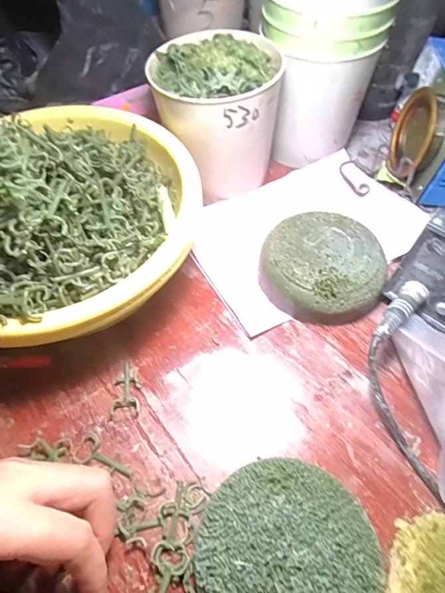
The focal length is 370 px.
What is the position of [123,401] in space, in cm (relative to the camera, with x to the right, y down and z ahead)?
(-7.4, 7.9, 27.8)

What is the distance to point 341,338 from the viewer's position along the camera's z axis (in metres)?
0.306

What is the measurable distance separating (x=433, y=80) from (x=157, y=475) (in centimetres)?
42.9

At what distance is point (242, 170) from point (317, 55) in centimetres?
11.2

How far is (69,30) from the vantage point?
0.348m

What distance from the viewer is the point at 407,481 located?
246mm

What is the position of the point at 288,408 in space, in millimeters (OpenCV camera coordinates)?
(49, 83, 276)

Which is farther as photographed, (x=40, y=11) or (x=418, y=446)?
(x=40, y=11)

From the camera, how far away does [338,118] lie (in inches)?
14.59

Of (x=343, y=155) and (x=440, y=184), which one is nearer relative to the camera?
(x=440, y=184)

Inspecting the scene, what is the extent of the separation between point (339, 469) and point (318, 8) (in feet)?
1.121

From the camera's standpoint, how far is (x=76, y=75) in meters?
0.375

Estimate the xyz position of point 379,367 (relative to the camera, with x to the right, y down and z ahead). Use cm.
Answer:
(12.2, 5.6, 29.0)

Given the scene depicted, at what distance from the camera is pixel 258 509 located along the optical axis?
0.221 meters

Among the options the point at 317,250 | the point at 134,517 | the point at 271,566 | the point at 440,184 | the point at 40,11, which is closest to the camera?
the point at 271,566

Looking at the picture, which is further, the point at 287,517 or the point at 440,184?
the point at 440,184

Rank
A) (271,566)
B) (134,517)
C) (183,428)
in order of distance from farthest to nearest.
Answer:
(183,428) → (134,517) → (271,566)

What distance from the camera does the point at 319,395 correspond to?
28.1 cm

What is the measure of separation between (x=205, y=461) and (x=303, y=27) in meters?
0.344

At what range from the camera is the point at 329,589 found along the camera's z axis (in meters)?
0.199

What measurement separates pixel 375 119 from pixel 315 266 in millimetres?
281

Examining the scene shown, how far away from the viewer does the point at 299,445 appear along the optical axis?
261 millimetres

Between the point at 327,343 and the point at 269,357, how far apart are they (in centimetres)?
4.9
